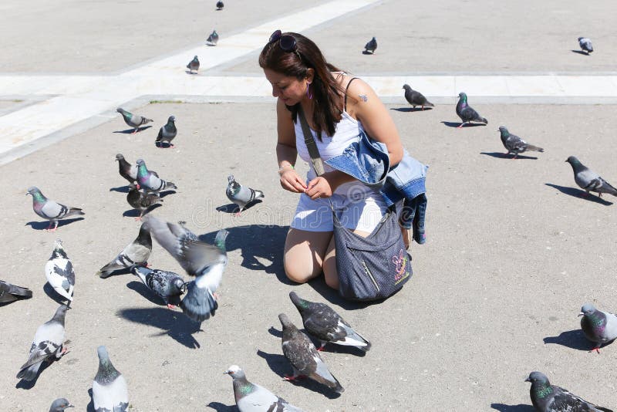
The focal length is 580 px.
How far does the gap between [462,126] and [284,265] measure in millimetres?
4779

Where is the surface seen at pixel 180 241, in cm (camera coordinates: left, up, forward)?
(91, -25, 412)

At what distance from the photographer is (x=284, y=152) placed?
503 centimetres

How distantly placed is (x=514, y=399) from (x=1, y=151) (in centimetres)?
747

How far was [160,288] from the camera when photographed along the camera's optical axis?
464cm

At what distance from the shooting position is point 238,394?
11.4 feet

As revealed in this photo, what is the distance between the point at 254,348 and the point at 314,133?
171 centimetres

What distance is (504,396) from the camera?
3.67 metres

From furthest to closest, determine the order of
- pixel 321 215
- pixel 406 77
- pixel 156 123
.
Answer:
pixel 406 77, pixel 156 123, pixel 321 215

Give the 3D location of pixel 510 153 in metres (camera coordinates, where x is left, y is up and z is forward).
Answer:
(-2.61, 0.67, 7.54)

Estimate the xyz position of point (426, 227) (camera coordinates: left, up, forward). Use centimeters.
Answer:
(-116, -21, 572)

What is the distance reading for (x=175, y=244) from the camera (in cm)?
412

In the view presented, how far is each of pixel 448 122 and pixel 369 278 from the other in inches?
199

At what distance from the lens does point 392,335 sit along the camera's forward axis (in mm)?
4273

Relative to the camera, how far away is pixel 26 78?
11.9 metres

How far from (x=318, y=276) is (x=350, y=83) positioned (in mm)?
1656

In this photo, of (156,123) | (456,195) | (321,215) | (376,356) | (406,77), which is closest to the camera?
(376,356)

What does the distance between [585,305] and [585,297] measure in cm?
66

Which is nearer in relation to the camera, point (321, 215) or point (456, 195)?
point (321, 215)

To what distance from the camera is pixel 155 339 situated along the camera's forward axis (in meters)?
4.36

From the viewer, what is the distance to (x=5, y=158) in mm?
7930

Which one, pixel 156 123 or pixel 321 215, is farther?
pixel 156 123
